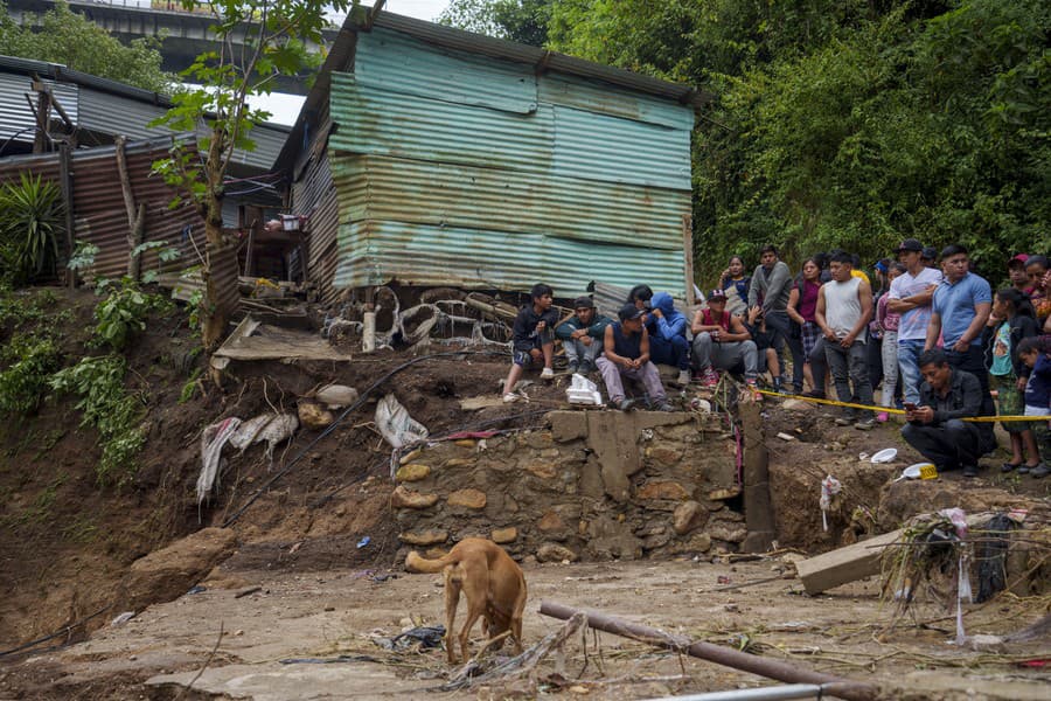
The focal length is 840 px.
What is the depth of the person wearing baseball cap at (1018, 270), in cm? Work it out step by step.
Endpoints: (1020, 252), (1020, 290)
Real span ≈ 35.2 cm
Apparent span = 290 - 252 = 38 px
Depth = focal length × real span / apparent span = 840 × 35.2 / 38 = 778.1 cm
